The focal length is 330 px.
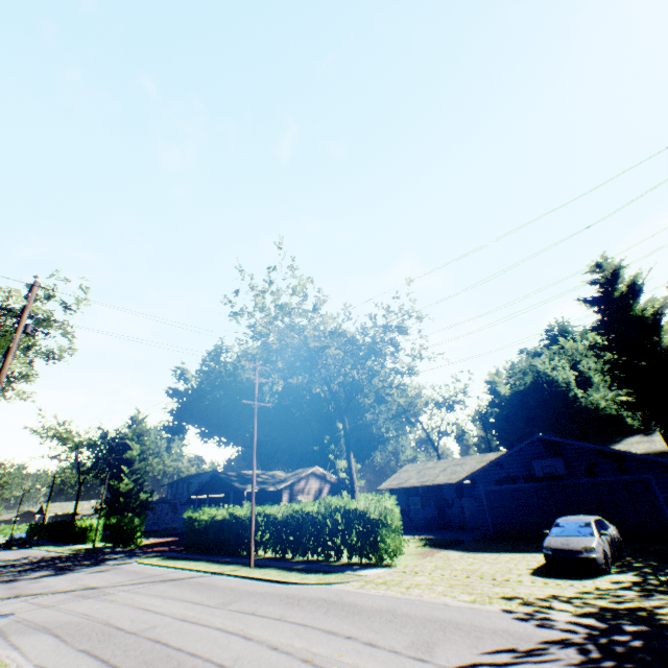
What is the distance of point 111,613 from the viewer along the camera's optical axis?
39.7 ft

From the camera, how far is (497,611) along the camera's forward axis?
922 centimetres

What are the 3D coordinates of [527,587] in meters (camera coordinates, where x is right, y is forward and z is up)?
(6.38, 11.00, -8.34)

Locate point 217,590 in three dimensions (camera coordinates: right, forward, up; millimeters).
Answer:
(-4943, 14188, -10884)

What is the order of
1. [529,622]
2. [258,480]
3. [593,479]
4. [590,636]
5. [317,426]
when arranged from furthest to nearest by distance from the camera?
[317,426] > [258,480] > [593,479] > [529,622] > [590,636]

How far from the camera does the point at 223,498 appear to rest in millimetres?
45000

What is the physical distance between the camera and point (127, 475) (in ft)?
167

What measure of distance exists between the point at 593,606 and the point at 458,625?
3734 millimetres

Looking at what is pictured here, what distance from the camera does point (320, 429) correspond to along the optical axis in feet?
209

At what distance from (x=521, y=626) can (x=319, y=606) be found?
19.6ft

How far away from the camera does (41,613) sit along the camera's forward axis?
1287 centimetres

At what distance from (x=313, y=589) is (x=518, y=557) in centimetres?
961

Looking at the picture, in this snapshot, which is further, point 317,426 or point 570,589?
point 317,426

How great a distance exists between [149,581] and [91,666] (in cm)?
1078

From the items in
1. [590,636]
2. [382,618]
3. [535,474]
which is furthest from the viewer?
[535,474]

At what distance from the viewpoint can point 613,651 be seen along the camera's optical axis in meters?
6.63

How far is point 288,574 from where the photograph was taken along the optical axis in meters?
15.5

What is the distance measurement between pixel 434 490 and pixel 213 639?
2439cm

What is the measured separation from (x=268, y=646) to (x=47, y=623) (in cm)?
917

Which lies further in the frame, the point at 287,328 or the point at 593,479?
the point at 287,328

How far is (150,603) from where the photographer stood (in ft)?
42.3

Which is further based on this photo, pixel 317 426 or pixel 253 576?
pixel 317 426

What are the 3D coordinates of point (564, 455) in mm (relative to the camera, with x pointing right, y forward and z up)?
(13749, 19953, -7264)
